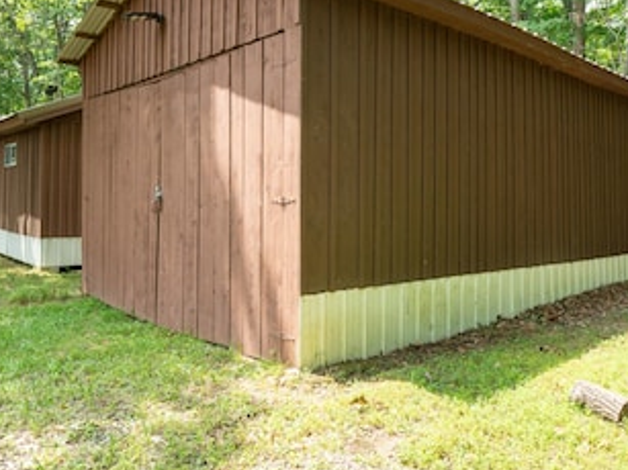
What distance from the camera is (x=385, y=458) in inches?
123

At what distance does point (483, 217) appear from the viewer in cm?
583

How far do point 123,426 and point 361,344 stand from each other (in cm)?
191

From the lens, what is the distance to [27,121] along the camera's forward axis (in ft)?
31.2

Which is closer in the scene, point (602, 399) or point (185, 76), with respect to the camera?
point (602, 399)

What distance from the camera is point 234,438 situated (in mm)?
3390

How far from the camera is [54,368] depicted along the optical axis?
4.64 meters

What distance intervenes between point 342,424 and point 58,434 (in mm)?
1621

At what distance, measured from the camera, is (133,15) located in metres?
5.89

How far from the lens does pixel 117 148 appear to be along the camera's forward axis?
6896 millimetres

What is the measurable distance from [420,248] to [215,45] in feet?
8.28

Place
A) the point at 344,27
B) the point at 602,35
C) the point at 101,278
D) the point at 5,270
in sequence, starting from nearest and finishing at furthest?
the point at 344,27 < the point at 101,278 < the point at 5,270 < the point at 602,35

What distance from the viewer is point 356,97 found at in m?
4.53

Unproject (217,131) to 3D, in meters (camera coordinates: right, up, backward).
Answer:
(-0.83, 0.91, -5.07)

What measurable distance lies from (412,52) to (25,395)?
393 centimetres

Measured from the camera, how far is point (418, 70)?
502 centimetres

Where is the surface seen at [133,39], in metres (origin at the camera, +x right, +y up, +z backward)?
(-2.03, 2.22, -6.51)

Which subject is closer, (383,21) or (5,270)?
(383,21)

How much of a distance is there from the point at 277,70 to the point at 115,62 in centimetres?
345

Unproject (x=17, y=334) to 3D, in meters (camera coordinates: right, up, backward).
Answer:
(-2.78, -0.91, -5.69)

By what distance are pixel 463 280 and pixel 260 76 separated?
2.71m

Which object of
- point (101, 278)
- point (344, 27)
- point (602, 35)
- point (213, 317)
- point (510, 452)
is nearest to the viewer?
point (510, 452)

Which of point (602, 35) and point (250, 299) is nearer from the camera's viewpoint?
point (250, 299)
